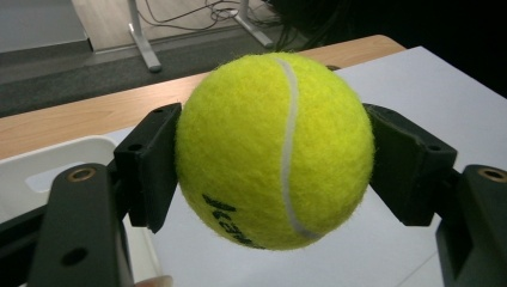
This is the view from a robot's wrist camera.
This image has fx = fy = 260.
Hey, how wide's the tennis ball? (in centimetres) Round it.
6 centimetres
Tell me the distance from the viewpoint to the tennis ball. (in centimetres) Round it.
6 centimetres
